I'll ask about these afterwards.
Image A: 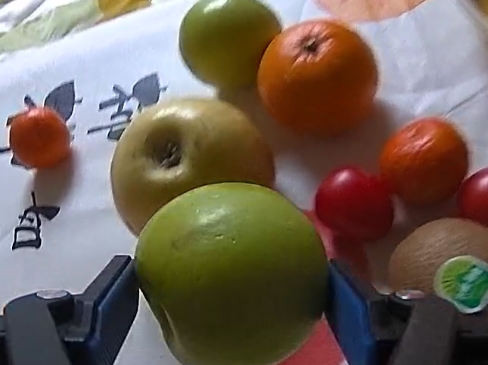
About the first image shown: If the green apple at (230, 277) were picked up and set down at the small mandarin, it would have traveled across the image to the left.
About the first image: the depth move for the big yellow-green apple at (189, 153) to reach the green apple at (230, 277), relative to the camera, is closer
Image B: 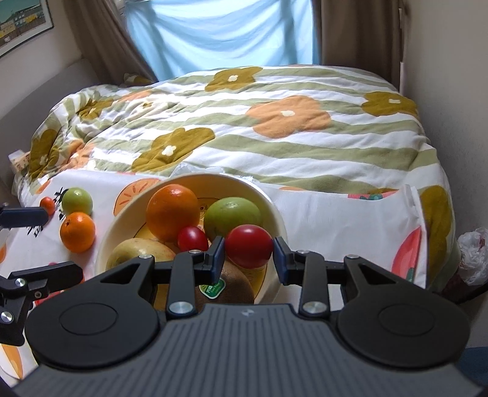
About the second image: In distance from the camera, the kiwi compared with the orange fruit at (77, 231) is closer.
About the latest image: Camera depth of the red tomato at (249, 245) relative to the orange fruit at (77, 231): closer.
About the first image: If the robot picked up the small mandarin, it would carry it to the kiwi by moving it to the right in the frame.
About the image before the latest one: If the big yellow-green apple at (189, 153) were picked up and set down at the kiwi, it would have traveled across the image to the right.
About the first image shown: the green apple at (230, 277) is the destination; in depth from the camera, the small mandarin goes closer
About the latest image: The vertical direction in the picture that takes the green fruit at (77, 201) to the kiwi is down.
